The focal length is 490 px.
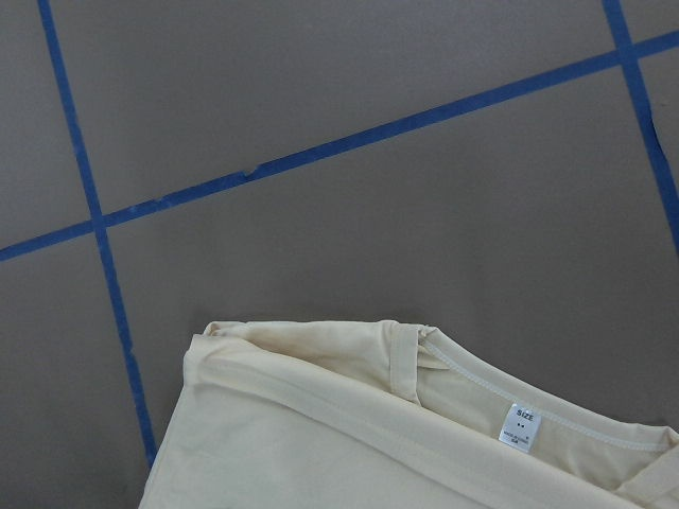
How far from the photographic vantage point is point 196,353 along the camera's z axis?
1.146ft

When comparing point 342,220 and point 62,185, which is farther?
point 62,185

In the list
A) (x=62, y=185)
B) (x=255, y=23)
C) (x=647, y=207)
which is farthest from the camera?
(x=62, y=185)

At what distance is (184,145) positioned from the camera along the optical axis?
370 millimetres

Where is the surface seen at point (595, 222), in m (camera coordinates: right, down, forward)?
(0.164, -0.020, 0.316)

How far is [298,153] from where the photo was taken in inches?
13.92

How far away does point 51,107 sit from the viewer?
39.3 centimetres

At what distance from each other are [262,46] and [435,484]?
1.086ft

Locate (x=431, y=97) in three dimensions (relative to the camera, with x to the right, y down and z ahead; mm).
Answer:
(62, -107, 337)

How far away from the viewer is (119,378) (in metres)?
0.38

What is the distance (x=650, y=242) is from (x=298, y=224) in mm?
231

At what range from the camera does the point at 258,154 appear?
1.178ft

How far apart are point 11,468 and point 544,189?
1.527 feet

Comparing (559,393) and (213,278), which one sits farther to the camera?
(213,278)

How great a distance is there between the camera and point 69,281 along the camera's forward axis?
1.276 ft

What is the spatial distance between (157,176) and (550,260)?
0.29m

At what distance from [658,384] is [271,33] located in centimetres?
35.4

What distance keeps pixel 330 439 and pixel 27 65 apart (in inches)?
15.08

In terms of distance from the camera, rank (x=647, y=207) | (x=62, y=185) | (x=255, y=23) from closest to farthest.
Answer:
(x=647, y=207) < (x=255, y=23) < (x=62, y=185)

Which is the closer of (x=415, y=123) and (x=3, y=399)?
(x=415, y=123)

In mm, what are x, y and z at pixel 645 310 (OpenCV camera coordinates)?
(193, 36, 310)

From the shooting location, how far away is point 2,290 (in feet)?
1.31

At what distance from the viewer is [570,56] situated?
320 millimetres
